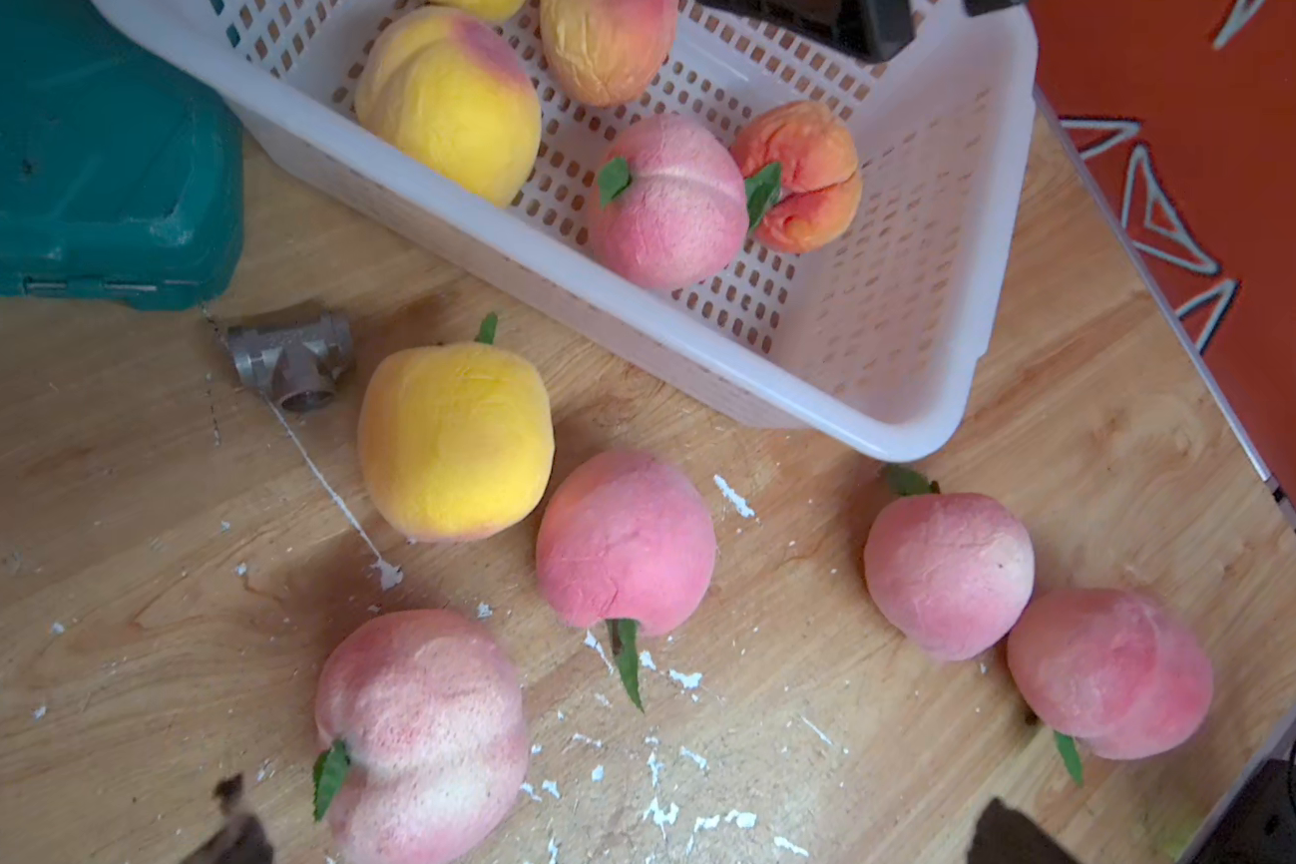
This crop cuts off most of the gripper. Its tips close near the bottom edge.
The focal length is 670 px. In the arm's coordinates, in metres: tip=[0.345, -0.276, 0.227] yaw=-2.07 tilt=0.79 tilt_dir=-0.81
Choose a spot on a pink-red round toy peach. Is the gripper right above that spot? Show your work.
Pink-red round toy peach: pixel (420, 698)
Spot straight below the gripper: (477, 750)
Gap right in the picture ≈ -0.020 m
Gap up in the picture ≈ 0.015 m
Picture right, in the arm's axes = (cos(yaw), sin(yaw)) = (cos(-2.07), sin(-2.07)) = (-0.479, -0.878)
Picture up, in the arm's axes = (-sin(yaw), cos(yaw)) = (0.878, -0.479)
Move = gap right × picture right + gap up × picture up = -0.020 × (-0.479, -0.878) + 0.015 × (0.878, -0.479) = (0.023, 0.010) m
Goal = tip + move = (0.345, -0.276) + (0.023, 0.010) = (0.368, -0.266) m
Distance to move = √(0.023² + 0.010²) = 0.025 m
Lined up (within 0.02 m)? 0.025 ≥ 0.02, so no
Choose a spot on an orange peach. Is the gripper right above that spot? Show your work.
Orange peach: pixel (799, 137)
Spot straight below the gripper: (477, 750)
Gap right in the picture ≈ 0.140 m
Gap up in the picture ≈ 0.253 m
Picture right, in the arm's axes = (cos(yaw), sin(yaw)) = (cos(-2.07), sin(-2.07)) = (-0.479, -0.878)
Picture up, in the arm's axes = (-sin(yaw), cos(yaw)) = (0.878, -0.479)
Move = gap right × picture right + gap up × picture up = 0.140 × (-0.479, -0.878) + 0.253 × (0.878, -0.479) = (0.155, -0.244) m
Goal = tip + move = (0.345, -0.276) + (0.155, -0.244) = (0.500, -0.520) m
Distance to move = √(0.155² + (-0.244)²) = 0.289 m
Lined up (within 0.02 m)? 0.289 ≥ 0.02, so no
